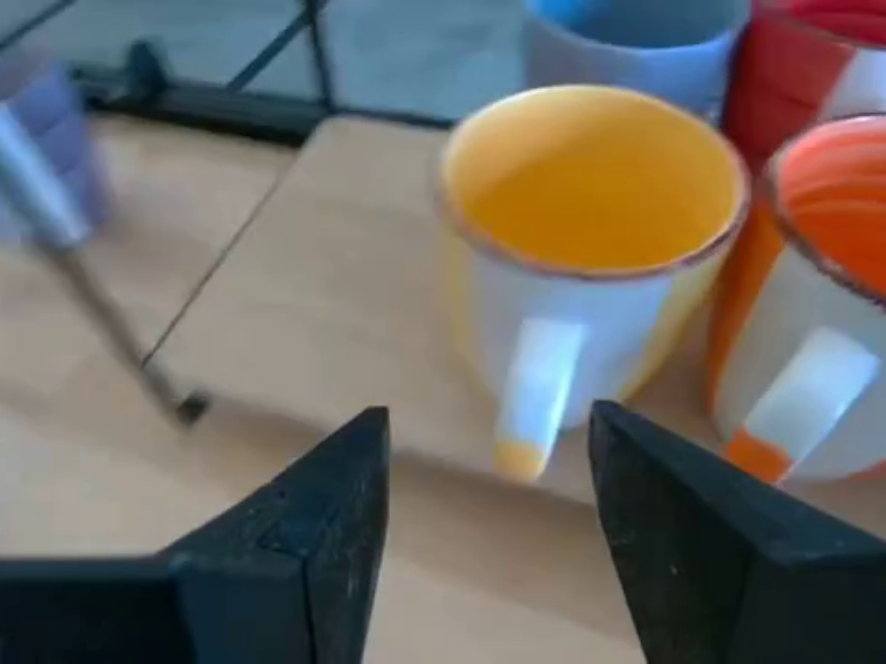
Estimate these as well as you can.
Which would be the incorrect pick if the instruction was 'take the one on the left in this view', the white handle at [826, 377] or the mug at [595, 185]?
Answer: the white handle
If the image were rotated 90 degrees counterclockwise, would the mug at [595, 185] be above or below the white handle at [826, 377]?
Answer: below
